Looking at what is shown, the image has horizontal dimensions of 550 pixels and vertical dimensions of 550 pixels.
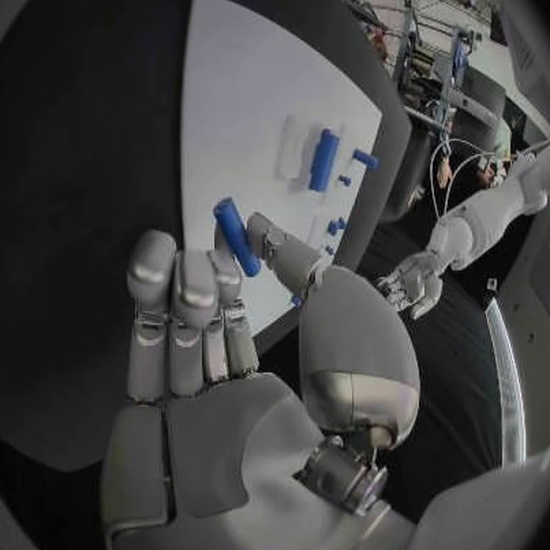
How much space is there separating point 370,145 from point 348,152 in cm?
10.8

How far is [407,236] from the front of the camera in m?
2.558

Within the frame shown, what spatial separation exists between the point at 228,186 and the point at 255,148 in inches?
1.57

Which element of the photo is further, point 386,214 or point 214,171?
point 386,214

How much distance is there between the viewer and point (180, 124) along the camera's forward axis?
0.103m

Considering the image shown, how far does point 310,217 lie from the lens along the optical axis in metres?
0.289

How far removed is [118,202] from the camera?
0.325 feet

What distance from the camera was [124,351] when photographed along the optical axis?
0.161 meters

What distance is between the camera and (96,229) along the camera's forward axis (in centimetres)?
9.4

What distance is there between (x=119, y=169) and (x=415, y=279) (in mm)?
541

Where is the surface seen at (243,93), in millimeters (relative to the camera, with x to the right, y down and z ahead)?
(-23, -119, 120)

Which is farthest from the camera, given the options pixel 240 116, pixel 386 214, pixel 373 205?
pixel 386 214

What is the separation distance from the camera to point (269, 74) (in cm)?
12.4

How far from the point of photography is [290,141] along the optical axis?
0.585 feet

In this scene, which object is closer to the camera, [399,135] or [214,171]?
[214,171]

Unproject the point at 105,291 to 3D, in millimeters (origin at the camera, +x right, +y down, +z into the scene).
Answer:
(-150, 13, 119)

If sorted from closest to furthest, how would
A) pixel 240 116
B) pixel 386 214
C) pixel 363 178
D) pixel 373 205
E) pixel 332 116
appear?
1. pixel 240 116
2. pixel 332 116
3. pixel 363 178
4. pixel 373 205
5. pixel 386 214

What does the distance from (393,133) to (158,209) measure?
568mm

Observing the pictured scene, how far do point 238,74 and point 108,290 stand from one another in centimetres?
18.5

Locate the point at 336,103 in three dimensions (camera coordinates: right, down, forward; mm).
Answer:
(84, -179, 193)

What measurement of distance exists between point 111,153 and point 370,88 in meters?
0.369

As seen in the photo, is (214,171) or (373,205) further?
(373,205)

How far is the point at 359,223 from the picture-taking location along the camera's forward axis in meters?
0.515
